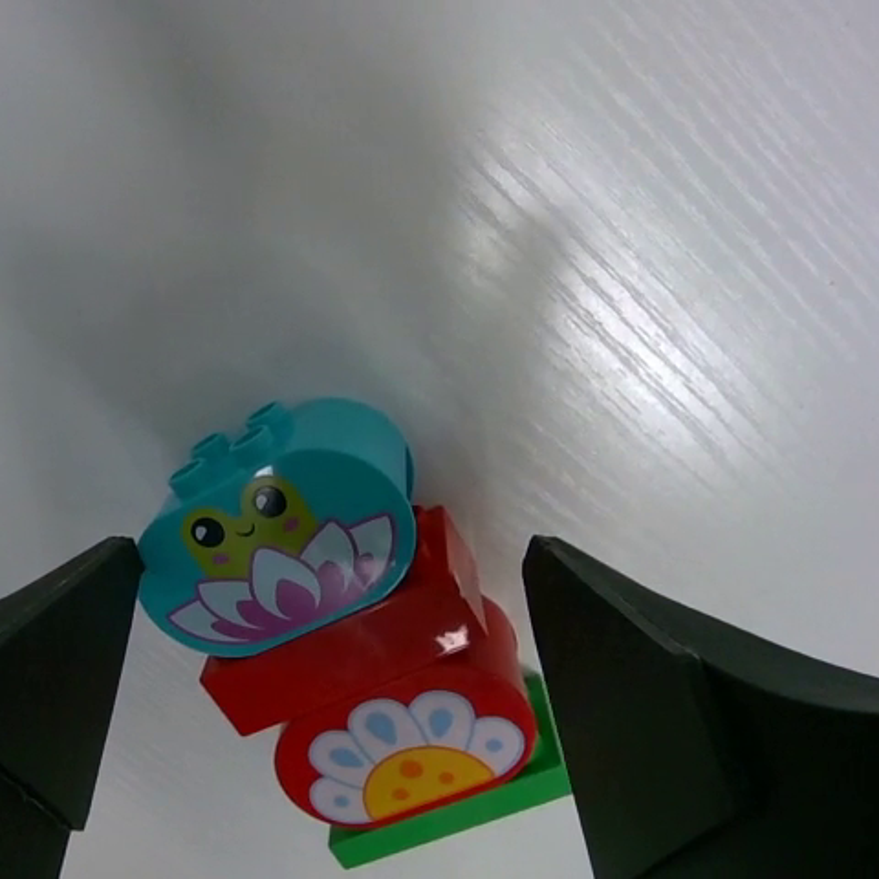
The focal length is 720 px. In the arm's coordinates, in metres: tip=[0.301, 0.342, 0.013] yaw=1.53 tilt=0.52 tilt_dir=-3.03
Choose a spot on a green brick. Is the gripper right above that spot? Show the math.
Green brick: at (458, 828)
Going straight down, the gripper lands at: (329, 553)
Gap right in the picture ~ 0.030 m
Gap up in the picture ~ -0.075 m
Picture right, in the arm's axes = (cos(yaw), sin(yaw)) = (cos(1.53), sin(1.53)) = (0.041, 0.999)
Picture up, in the arm's axes = (-sin(yaw), cos(yaw)) = (-0.999, 0.041)
Move = gap right * picture right + gap up * picture up = 0.030 * (0.041, 0.999) + (-0.075) * (-0.999, 0.041) = (0.076, 0.027) m
New position = tip + move = (0.301, 0.342) + (0.076, 0.027) = (0.377, 0.369) m
Distance to move = sqrt(0.076**2 + 0.027**2) = 0.081 m
Lined up (within 0.02 m)? 0.081 >= 0.02, so no
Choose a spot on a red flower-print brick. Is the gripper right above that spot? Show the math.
Red flower-print brick: at (412, 740)
Going straight down, the gripper lands at: (329, 553)
Gap right in the picture ~ 0.018 m
Gap up in the picture ~ -0.043 m
Picture right, in the arm's axes = (cos(yaw), sin(yaw)) = (cos(1.53), sin(1.53)) = (0.041, 0.999)
Picture up, in the arm's axes = (-sin(yaw), cos(yaw)) = (-0.999, 0.041)
Move = gap right * picture right + gap up * picture up = 0.018 * (0.041, 0.999) + (-0.043) * (-0.999, 0.041) = (0.044, 0.016) m
New position = tip + move = (0.301, 0.342) + (0.044, 0.016) = (0.345, 0.358) m
Distance to move = sqrt(0.044**2 + 0.016**2) = 0.047 m
Lined up (within 0.02 m)? 0.047 >= 0.02, so no
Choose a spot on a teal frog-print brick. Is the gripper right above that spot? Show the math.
Teal frog-print brick: at (273, 522)
Going straight down, the gripper lands at: (329, 553)
Gap right in the picture ~ -0.010 m
Gap up in the picture ~ 0.010 m
Picture right, in the arm's axes = (cos(yaw), sin(yaw)) = (cos(1.53), sin(1.53)) = (0.041, 0.999)
Picture up, in the arm's axes = (-sin(yaw), cos(yaw)) = (-0.999, 0.041)
Move = gap right * picture right + gap up * picture up = -0.010 * (0.041, 0.999) + 0.010 * (-0.999, 0.041) = (-0.010, -0.010) m
New position = tip + move = (0.301, 0.342) + (-0.010, -0.010) = (0.291, 0.332) m
Distance to move = sqrt((-0.010)**2 + (-0.010)**2) = 0.014 m
Lined up (within 0.02 m)? 0.014 < 0.02, so yes
